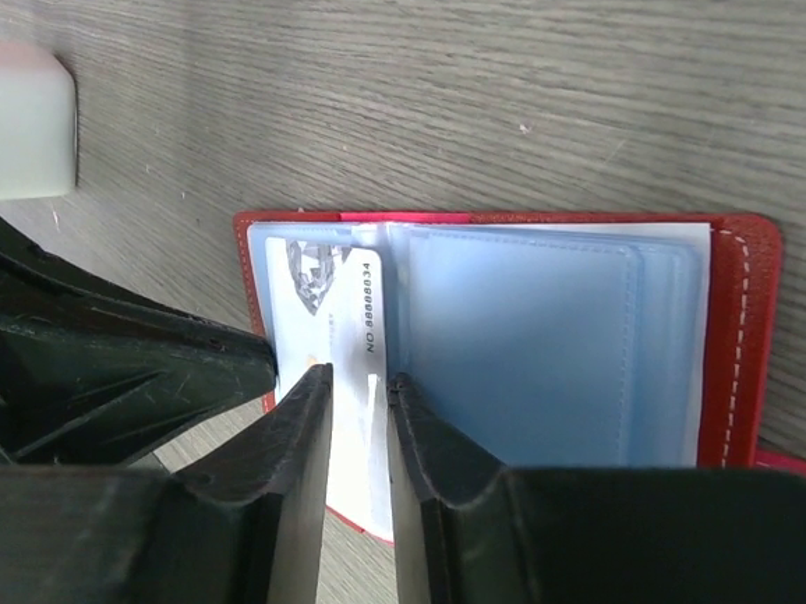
### Give the along-axis distance from the fingertip plane to the pale credit card at x=327, y=293.
approx. 1.0 inches

### The pale credit card at x=327, y=293 sideways from the fingers: how far?
left 0.4 inches

### From the wrist camera view, how far is the wallet at x=578, y=341 from the fingertips?
approx. 2.4 inches

